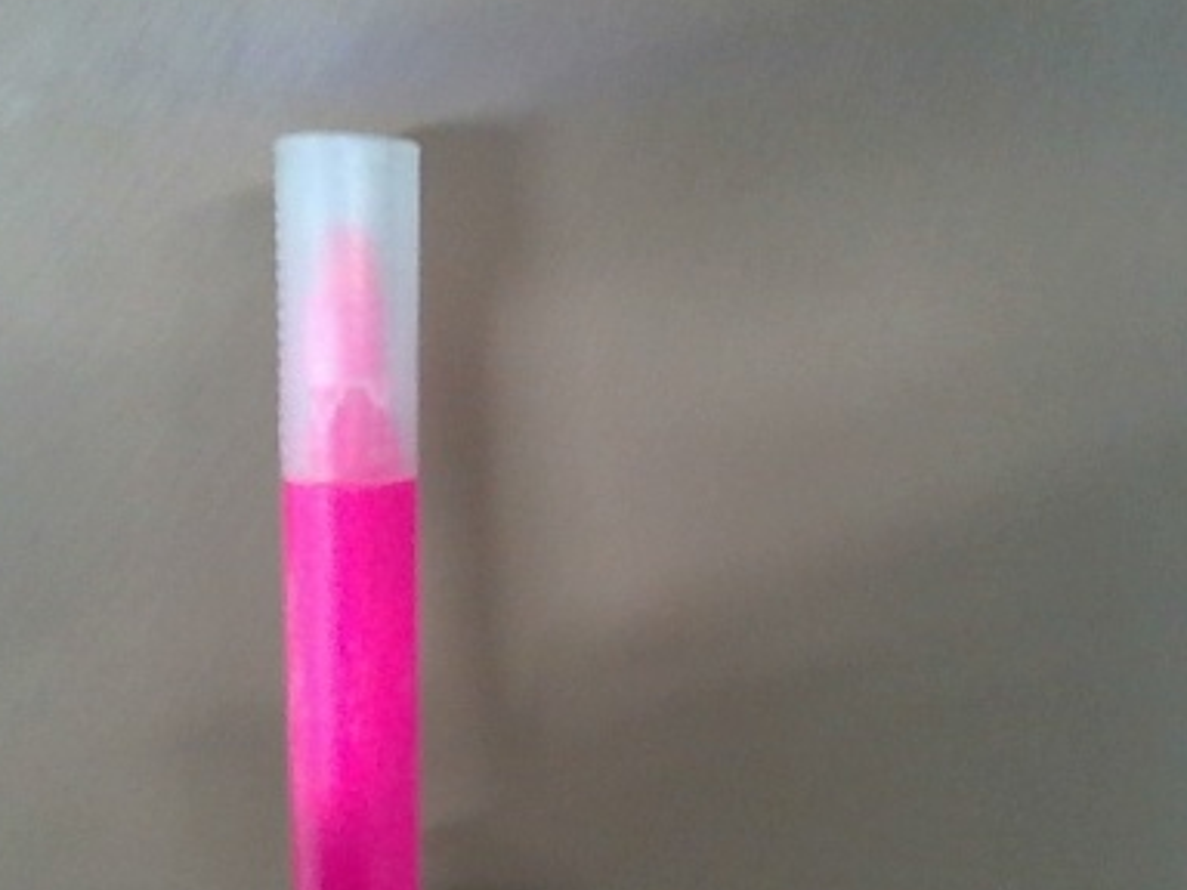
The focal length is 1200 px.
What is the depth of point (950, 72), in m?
0.13
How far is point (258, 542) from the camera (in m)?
0.16
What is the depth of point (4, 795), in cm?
18.5
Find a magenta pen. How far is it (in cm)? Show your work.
Location: (350, 656)
Edges: (285, 687), (418, 687)
Span in pixels = 418 − 285 = 133 px
Real span ≈ 1.5 cm
Distance from the camera = focal length × real span ÷ span in pixels = 1200 × 1.5 ÷ 133 = 13.5 cm
